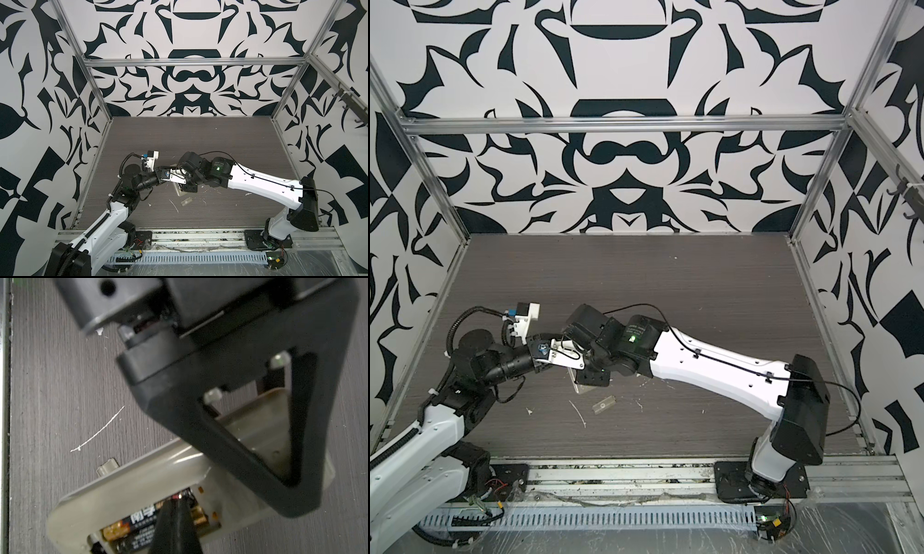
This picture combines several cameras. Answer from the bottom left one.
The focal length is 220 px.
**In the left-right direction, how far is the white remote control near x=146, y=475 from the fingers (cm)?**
1.1 centimetres to the left.

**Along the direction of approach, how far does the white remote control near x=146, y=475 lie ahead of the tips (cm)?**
0.7 centimetres from the fingertips.

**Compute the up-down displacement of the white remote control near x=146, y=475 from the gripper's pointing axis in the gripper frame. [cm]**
Around 1.2 centimetres up, I think.

